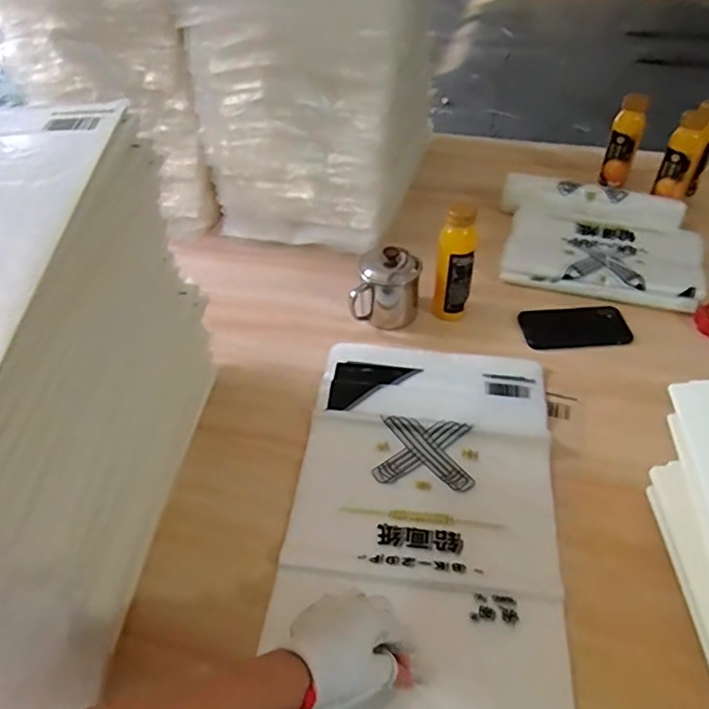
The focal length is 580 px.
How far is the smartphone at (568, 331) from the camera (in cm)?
84.1
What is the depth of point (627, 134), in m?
1.027
